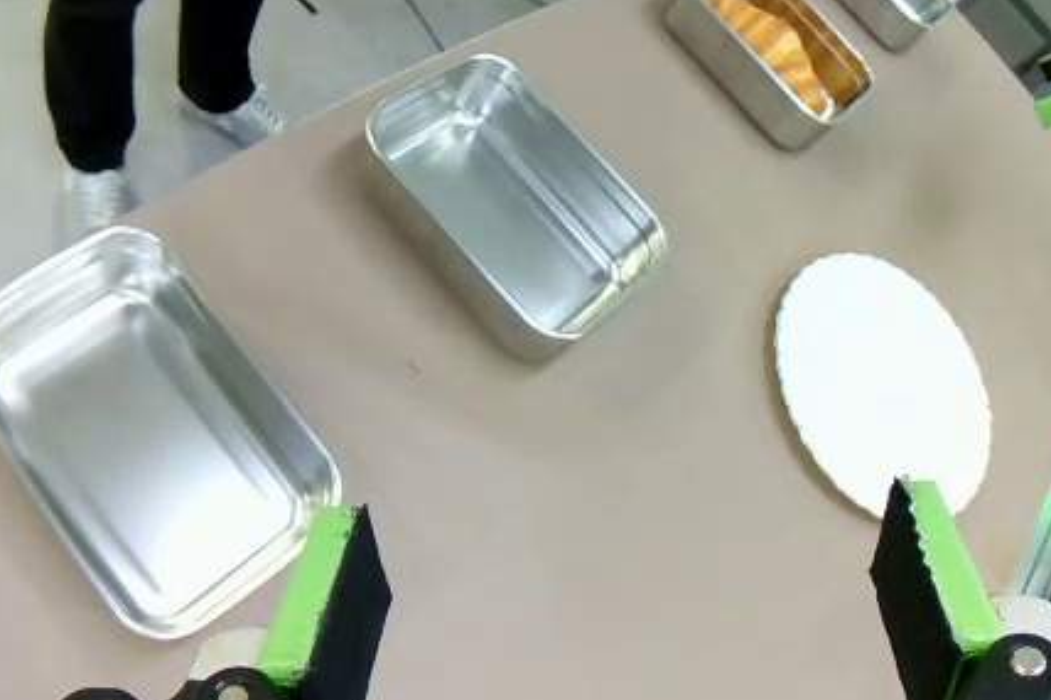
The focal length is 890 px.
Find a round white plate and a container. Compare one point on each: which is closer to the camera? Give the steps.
Round white plate: at (882, 379), depth ≈ 68.7 cm
Container: at (494, 187), depth ≈ 60.0 cm
Depths: 60.0 < 68.7
Closer to the camera: container
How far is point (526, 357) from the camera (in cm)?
54.0
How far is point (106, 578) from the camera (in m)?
0.376
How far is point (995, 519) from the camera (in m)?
0.690
